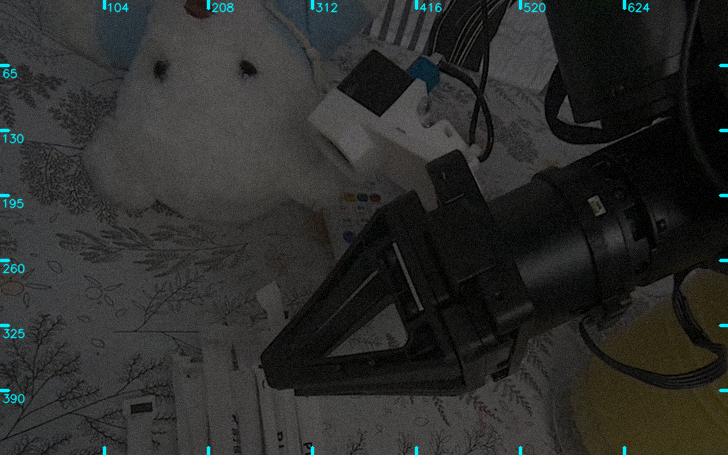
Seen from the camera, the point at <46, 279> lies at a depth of 290 millimetres.
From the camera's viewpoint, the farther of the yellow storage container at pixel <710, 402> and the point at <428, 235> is the yellow storage container at pixel <710, 402>.
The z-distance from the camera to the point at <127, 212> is 334 millimetres.
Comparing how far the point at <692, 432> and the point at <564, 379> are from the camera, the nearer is the point at <692, 432>.
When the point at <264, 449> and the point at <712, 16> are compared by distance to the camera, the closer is the point at <712, 16>.
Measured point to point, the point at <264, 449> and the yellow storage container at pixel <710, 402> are 235 millimetres apart.
